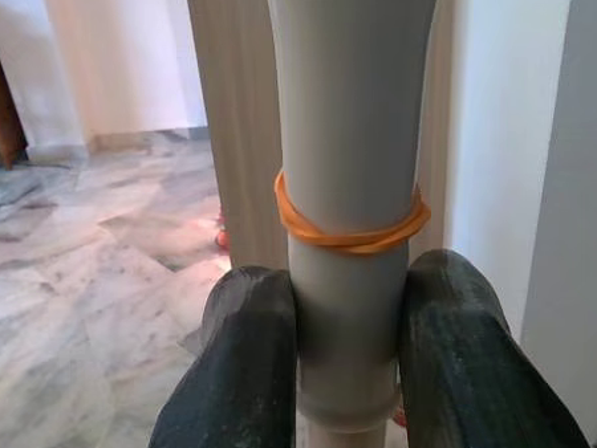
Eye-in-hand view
Say the depth of the spot at pixel column 147, row 370. Reply in plain English. The spot at pixel column 147, row 370 has a depth from the camera of 130.7 cm.
Say the depth of the broom handle at column 352, row 269. Reply in plain English. The broom handle at column 352, row 269 has a depth from the camera of 8.3 cm.
Say the depth of the spot at pixel column 360, row 365. Reply in plain English. The spot at pixel column 360, row 365 has a depth from the camera of 9.2 cm.
Say the depth of the spot at pixel column 418, row 215. Reply in plain English. The spot at pixel column 418, row 215 has a depth from the camera of 8.5 cm.
Say the depth of the spot at pixel column 207, row 85. Reply in plain English. The spot at pixel column 207, row 85 has a depth from the camera of 99.7 cm.
Say the depth of the spot at pixel column 439, row 113. Reply in plain English. The spot at pixel column 439, row 113 has a depth from the camera of 99.5 cm.
